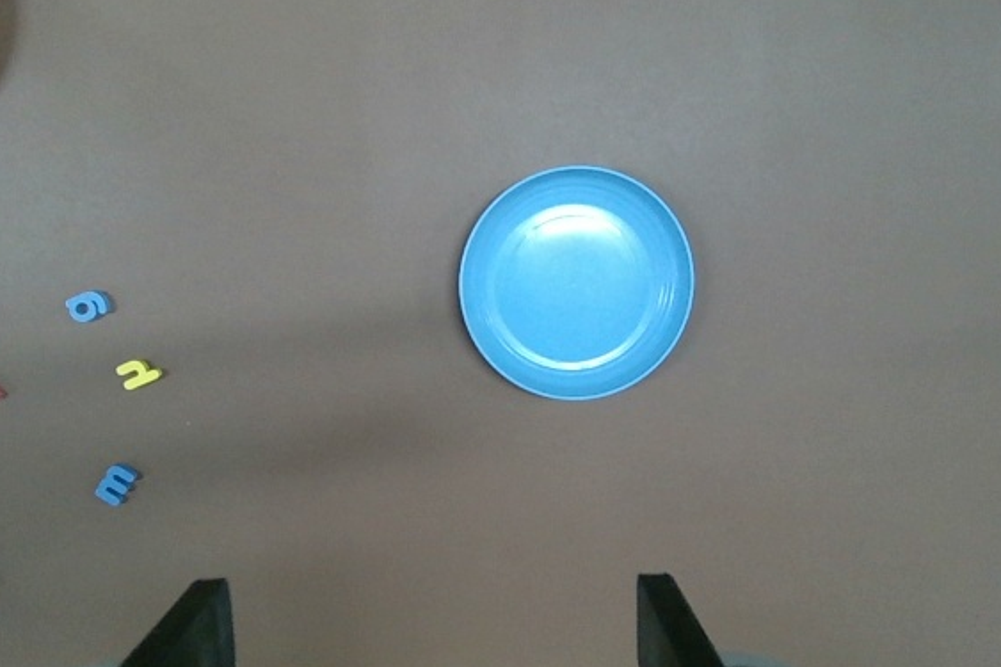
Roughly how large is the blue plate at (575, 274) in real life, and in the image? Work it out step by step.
Physical size ~ 19.6 cm
Edge pixels: (576, 166), (576, 399)
Size in pixels = 399 - 166 = 233 px
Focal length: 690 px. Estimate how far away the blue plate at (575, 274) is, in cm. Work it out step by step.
Distance from the camera = focal length * physical size / size in pixels = 690 * 19.6 / 233 = 58.0 cm
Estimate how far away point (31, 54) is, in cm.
56.2
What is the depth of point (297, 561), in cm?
64.1
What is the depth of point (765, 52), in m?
0.567
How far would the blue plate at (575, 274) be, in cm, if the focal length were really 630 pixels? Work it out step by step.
Distance from the camera = focal length * physical size / size in pixels = 630 * 19.6 / 233 = 53.0 cm
